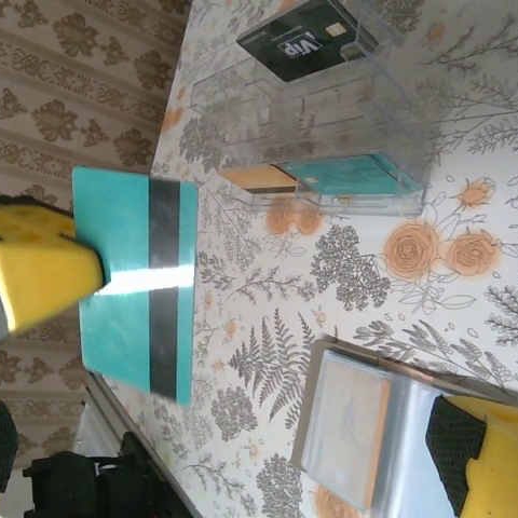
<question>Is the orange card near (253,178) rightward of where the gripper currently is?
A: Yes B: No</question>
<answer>A: Yes</answer>
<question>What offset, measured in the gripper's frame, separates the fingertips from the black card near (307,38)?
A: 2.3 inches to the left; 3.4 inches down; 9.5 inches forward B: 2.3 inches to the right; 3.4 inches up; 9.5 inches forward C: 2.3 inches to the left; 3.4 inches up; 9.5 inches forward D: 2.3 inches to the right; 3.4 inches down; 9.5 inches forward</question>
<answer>B: 2.3 inches to the right; 3.4 inches up; 9.5 inches forward</answer>
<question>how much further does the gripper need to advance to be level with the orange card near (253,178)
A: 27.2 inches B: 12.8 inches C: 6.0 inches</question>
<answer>B: 12.8 inches</answer>
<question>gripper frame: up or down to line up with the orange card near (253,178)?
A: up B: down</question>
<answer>B: down</answer>
